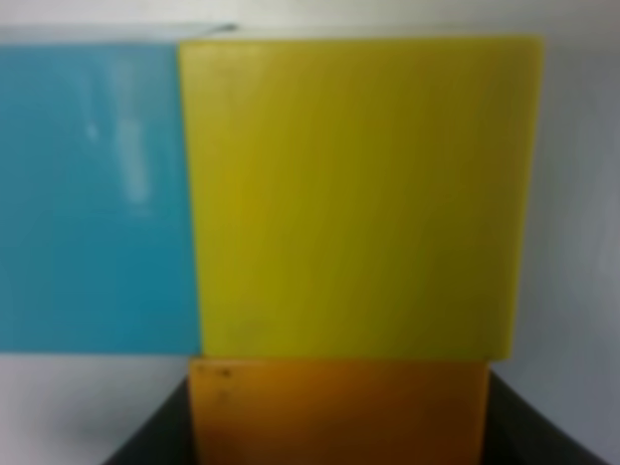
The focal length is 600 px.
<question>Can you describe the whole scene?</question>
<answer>A yellow square face fills the middle of the view, with a blue face to its left and an orange one below it. Dark shapes flank the orange part at the bottom, and the background is a plain pale grey. The whole picture is out of focus.</answer>
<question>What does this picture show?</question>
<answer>It is a blurry close-up of yellow, blue and orange block-like shapes against a pale grey background.</answer>
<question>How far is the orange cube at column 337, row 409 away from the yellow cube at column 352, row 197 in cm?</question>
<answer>I get 3.6 centimetres.</answer>
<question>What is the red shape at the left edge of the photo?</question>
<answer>The shape at the left edge is blue, not red, and it looks like a flat block face.</answer>
